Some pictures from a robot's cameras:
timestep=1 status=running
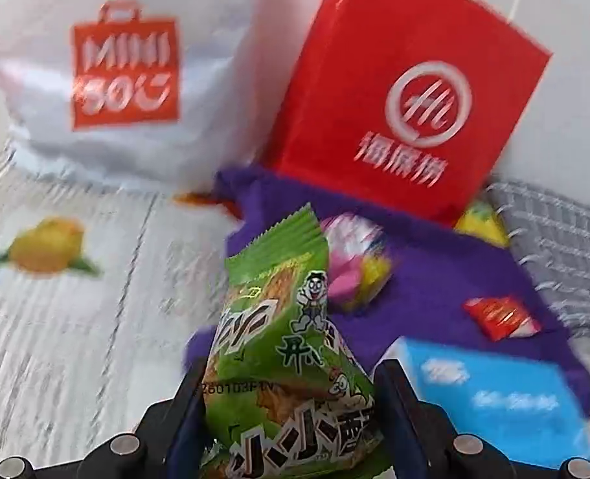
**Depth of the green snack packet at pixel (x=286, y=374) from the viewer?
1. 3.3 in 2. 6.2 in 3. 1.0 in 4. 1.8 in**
1. 3.3 in

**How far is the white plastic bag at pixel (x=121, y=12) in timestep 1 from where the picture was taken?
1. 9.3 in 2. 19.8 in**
1. 9.3 in

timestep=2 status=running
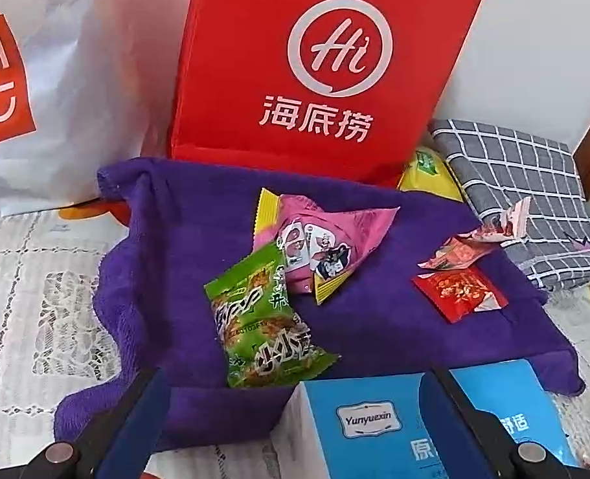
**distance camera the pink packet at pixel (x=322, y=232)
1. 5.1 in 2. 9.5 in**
2. 9.5 in

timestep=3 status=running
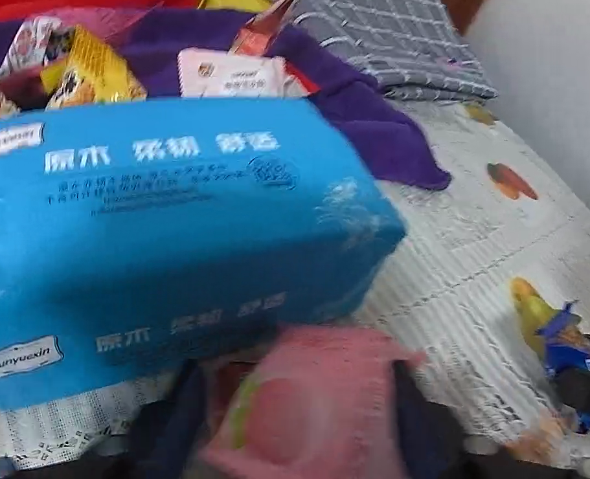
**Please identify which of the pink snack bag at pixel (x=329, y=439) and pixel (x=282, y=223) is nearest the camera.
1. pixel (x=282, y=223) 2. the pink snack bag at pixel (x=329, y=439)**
2. the pink snack bag at pixel (x=329, y=439)

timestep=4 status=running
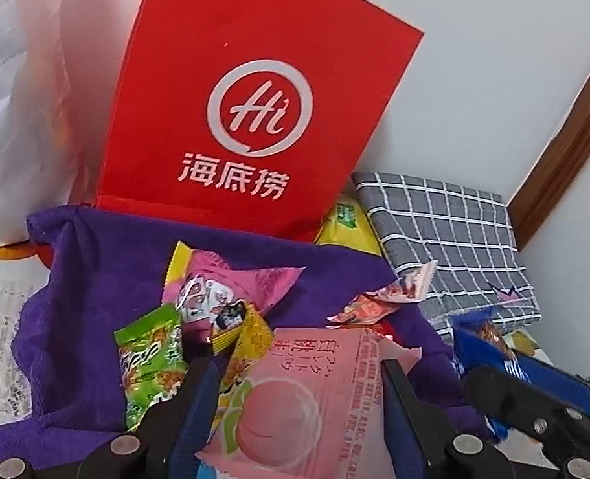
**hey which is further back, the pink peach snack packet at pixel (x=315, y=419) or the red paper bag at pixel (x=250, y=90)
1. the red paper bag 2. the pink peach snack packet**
1. the red paper bag

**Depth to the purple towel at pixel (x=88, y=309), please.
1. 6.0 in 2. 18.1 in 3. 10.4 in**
3. 10.4 in

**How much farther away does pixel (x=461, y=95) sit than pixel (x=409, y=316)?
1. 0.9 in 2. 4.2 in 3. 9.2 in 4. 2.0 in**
2. 4.2 in

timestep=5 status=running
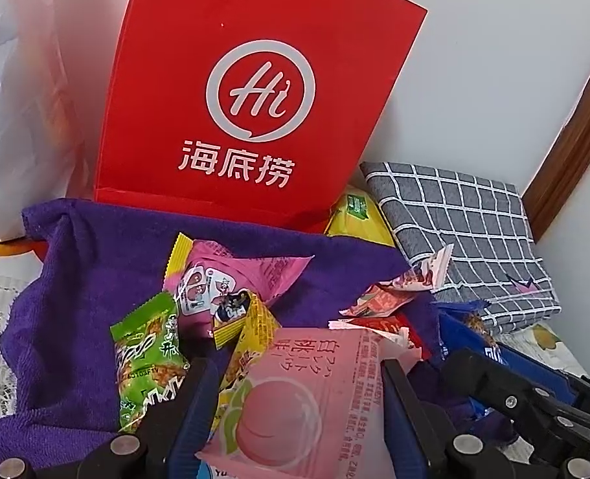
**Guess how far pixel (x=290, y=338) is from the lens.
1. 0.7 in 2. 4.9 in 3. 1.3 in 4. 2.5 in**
2. 4.9 in

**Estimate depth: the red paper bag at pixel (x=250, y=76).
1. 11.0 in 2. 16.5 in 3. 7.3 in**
1. 11.0 in

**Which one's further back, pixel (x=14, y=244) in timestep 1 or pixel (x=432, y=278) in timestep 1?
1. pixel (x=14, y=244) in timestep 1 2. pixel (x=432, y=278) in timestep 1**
2. pixel (x=432, y=278) in timestep 1

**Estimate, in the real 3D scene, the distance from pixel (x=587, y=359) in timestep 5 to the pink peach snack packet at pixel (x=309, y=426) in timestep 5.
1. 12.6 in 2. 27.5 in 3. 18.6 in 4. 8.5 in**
2. 27.5 in

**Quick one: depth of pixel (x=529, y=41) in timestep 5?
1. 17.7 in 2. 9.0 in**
1. 17.7 in

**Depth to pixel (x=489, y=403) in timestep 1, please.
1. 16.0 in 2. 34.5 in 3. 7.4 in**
3. 7.4 in

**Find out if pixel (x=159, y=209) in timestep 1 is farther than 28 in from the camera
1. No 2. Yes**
1. No

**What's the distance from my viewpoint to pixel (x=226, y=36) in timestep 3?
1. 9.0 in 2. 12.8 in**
2. 12.8 in

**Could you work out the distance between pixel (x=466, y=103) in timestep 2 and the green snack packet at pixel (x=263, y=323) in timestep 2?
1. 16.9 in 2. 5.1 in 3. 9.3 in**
1. 16.9 in

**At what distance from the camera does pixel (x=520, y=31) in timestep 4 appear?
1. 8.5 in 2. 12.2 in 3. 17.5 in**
3. 17.5 in

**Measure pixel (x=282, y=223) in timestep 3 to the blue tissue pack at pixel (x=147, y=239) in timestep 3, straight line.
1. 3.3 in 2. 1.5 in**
2. 1.5 in

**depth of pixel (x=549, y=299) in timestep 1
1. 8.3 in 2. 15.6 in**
2. 15.6 in

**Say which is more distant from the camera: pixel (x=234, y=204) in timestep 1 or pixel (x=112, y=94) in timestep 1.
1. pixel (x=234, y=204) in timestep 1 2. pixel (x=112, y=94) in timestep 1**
1. pixel (x=234, y=204) in timestep 1

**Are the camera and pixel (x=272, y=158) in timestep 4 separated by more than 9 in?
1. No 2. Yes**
2. Yes

